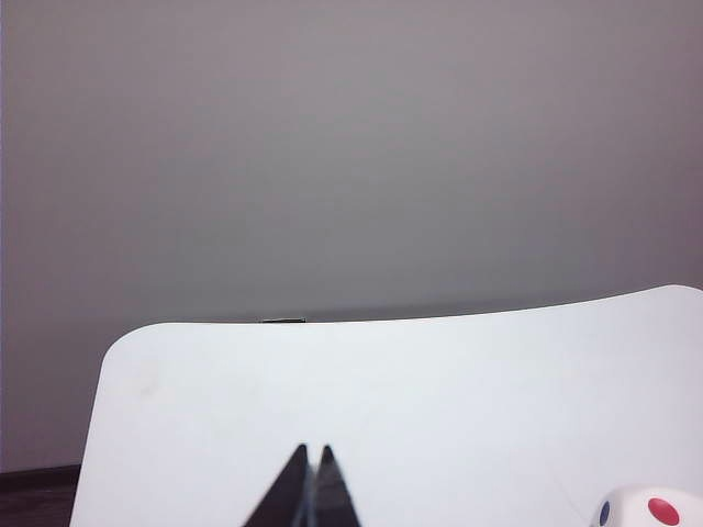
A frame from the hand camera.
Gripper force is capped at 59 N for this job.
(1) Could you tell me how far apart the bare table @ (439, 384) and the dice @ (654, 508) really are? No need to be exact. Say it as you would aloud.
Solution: Twenty centimetres
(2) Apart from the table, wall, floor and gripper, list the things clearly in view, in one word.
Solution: Die
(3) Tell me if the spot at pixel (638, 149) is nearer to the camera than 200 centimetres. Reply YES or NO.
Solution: YES
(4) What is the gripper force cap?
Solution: 59 N
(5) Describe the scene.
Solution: A white surface with rounded corners stands in front of a plain grey wall. Two dark, pointed gripper tips reach in from the bottom edge. Part of a white die with coloured dots shows in the bottom right corner.
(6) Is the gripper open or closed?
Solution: Closed, or nearly so
